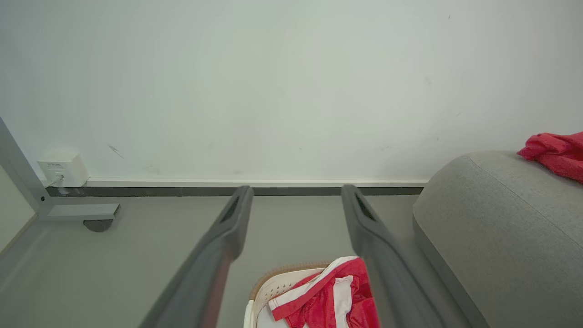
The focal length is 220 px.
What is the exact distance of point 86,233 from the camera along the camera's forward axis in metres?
0.609

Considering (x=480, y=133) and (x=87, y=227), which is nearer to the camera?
(x=87, y=227)

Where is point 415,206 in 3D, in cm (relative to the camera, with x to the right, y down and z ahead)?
(37.6, 9.9, 66.9)

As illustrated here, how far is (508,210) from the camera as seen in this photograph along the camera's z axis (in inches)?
16.58

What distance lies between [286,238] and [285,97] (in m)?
0.421

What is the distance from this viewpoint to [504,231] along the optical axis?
41.7 cm

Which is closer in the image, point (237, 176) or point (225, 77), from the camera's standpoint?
point (225, 77)

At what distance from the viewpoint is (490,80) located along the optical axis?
67.7 centimetres

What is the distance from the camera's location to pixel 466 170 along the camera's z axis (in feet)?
1.715

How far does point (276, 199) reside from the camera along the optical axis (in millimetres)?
820

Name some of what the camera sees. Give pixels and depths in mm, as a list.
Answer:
- red garment [328,300]: 442 mm
- basket [273,289]: 442 mm
- grey seat [492,218]: 442 mm

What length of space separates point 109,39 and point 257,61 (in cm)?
34.2

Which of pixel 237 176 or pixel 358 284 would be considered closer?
pixel 358 284

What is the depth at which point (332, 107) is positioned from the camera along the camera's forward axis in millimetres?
664

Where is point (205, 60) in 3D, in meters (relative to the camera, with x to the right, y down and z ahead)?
(-0.214, -0.281, 0.545)

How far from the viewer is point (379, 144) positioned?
765 millimetres

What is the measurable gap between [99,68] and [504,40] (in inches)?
43.20

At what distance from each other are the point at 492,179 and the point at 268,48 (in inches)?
23.55
